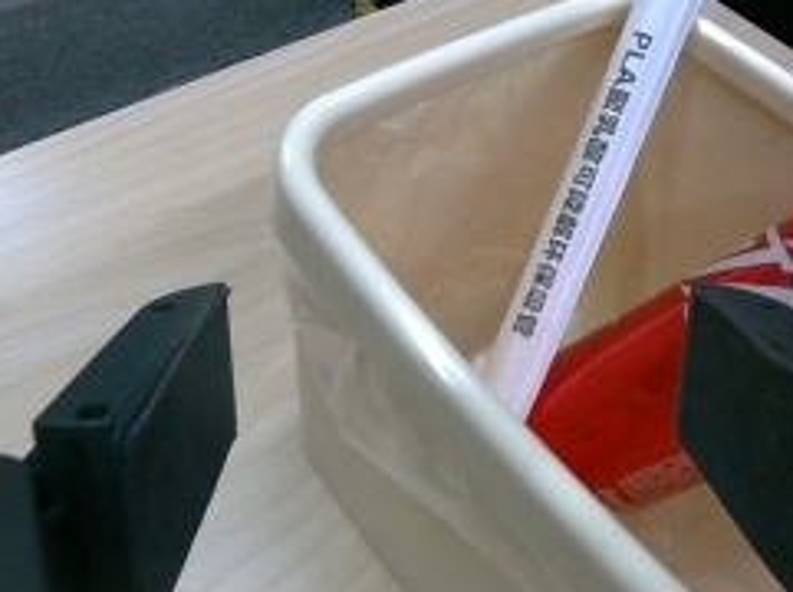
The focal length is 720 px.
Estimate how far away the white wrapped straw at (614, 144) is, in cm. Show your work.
Physical size ≈ 1.7 cm
Edge pixels: (585, 132), (637, 154)
Apparent size = √((637 - 585)² + (154 - 132)²) = 56 px
Depth = focal length · physical size / apparent size = 720 · 1.7 / 56 = 21.9 cm
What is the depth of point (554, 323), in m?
0.22
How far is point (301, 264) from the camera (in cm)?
16.1
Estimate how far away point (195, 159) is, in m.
0.36
